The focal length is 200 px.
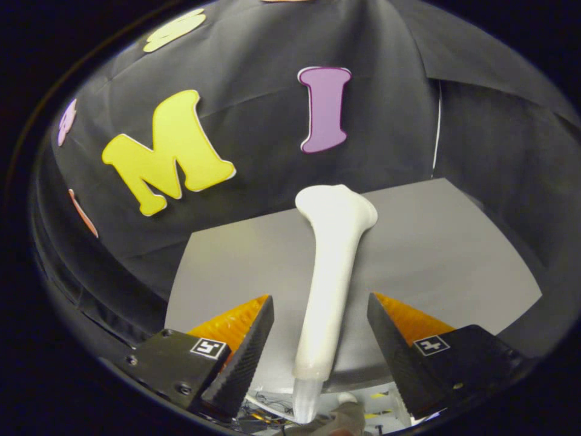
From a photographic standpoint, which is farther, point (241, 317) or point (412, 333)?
point (241, 317)

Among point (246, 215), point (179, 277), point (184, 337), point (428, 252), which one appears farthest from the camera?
point (246, 215)

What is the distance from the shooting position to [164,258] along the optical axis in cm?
59.5

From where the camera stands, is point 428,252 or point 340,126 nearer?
point 428,252

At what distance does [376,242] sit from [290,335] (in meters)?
0.171

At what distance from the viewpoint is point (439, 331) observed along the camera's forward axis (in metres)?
0.063

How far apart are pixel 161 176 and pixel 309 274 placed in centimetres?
49.5

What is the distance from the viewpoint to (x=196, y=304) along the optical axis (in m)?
0.229

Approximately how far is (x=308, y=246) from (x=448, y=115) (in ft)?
1.751

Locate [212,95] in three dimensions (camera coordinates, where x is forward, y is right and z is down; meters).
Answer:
(0.351, -0.207, -0.337)

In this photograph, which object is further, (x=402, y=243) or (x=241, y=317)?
(x=402, y=243)

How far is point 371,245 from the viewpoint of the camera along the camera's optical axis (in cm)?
23.5

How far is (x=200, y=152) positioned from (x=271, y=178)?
0.226 m

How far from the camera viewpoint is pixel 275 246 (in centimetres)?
28.9

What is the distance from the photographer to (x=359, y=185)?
0.608 meters

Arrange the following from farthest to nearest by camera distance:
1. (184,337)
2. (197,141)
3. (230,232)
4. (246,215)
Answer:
(246,215) → (197,141) → (230,232) → (184,337)

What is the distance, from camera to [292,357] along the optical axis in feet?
0.489

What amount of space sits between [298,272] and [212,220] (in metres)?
0.454

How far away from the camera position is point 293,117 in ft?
1.433

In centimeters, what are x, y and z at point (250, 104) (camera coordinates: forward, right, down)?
(39.3, -11.1, -31.6)

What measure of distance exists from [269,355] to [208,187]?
19.65 inches

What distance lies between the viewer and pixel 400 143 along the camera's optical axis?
0.460 metres

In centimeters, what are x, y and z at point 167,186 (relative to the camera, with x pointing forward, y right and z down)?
(47.5, -36.1, -10.4)
